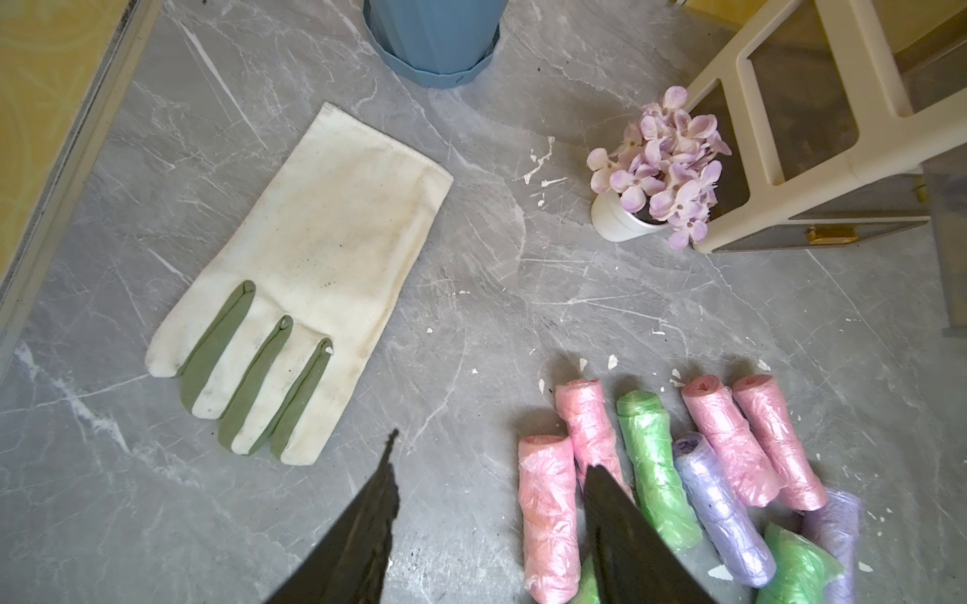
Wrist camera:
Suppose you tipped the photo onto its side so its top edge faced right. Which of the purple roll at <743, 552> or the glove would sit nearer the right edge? the glove
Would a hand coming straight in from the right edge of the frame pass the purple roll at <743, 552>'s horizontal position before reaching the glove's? yes
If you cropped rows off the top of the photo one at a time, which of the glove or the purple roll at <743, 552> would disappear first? the glove
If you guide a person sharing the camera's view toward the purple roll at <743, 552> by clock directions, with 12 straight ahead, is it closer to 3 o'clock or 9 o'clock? 3 o'clock
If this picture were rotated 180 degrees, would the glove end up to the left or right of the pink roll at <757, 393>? right
